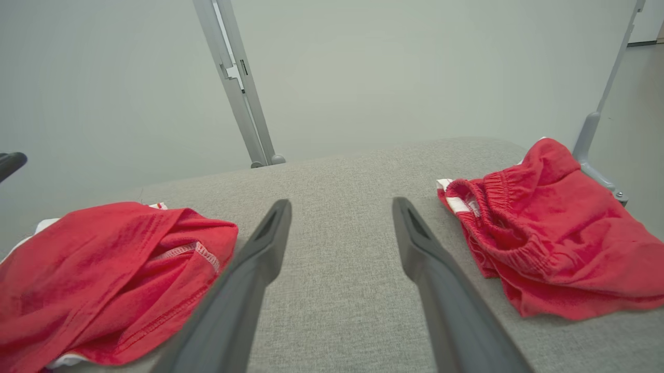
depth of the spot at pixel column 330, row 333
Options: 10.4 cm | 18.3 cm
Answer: 18.3 cm
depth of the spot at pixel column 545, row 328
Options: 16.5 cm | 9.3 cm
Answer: 16.5 cm
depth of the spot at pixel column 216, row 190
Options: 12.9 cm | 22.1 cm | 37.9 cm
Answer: 37.9 cm
